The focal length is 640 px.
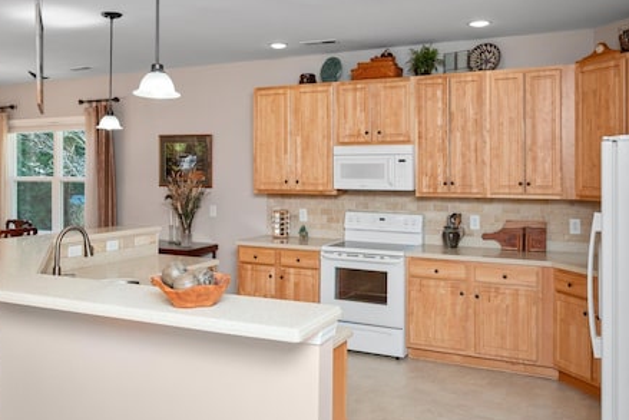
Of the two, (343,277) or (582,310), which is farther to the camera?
(343,277)

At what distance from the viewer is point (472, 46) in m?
5.36

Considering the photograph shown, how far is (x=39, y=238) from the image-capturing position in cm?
441

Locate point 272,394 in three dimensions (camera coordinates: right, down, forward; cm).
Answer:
(-14, 63, 221)

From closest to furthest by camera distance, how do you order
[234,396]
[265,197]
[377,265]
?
[234,396] → [377,265] → [265,197]

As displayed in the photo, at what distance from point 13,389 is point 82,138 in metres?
5.30

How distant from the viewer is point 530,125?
4854mm

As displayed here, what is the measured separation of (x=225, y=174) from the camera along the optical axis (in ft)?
21.3

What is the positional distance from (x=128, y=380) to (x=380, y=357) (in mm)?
3040

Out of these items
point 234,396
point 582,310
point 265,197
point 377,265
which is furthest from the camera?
point 265,197

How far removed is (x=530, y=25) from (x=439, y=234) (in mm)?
1844

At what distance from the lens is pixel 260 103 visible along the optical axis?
583 cm

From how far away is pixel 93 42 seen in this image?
5232mm

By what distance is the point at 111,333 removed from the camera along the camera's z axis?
8.15ft

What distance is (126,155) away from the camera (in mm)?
7091

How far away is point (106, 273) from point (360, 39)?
2.77 metres

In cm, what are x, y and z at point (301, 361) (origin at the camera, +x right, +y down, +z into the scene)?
(-5, 50, 215)

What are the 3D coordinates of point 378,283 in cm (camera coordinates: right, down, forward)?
(51, 58, 520)

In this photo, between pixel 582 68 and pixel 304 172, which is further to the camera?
pixel 304 172

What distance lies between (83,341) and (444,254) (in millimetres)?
3150

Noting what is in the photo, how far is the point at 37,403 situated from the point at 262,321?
130 cm

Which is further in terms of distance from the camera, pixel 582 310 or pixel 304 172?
pixel 304 172

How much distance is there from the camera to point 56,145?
767 cm
